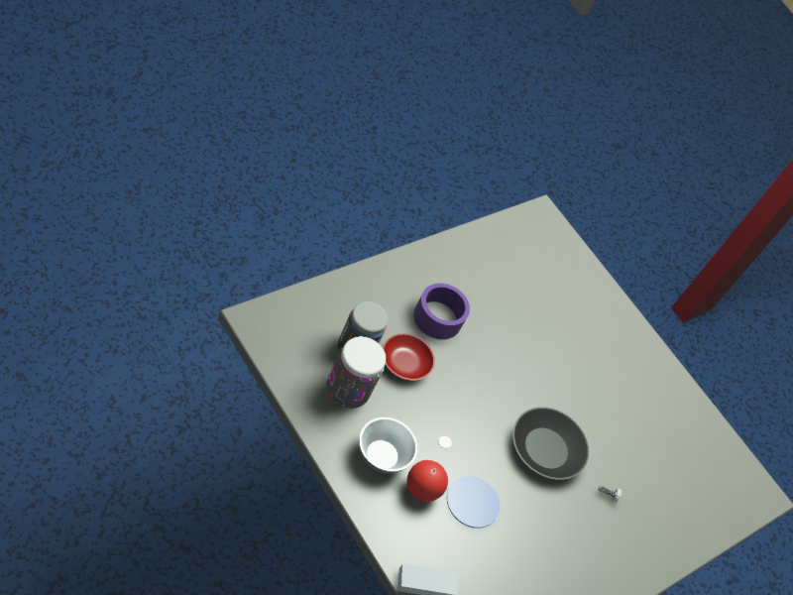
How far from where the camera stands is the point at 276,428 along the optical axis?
287.6cm

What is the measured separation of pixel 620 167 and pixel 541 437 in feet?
6.351

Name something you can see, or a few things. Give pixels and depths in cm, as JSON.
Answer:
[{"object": "plate", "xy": [550, 443], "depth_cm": 206.4}]

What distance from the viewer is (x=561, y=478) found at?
2003 mm

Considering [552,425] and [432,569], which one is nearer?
[432,569]

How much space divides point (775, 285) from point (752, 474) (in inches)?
65.89

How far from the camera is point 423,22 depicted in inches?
155.90

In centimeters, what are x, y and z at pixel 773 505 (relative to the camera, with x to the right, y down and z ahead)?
(69.5, 38.2, 213.2)

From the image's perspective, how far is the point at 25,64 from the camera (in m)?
3.335

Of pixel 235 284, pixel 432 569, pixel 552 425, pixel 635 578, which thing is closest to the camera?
pixel 432 569

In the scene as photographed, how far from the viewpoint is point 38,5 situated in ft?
11.440

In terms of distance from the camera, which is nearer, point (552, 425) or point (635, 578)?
point (635, 578)

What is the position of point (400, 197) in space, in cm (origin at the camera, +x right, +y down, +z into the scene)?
(1.3, -29.7, 345.3)

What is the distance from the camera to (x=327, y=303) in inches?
83.00

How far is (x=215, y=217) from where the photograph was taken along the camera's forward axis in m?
3.209

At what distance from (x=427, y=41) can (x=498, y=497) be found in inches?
89.94

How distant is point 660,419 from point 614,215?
158.8 centimetres

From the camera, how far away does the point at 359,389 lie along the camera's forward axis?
76.18 inches
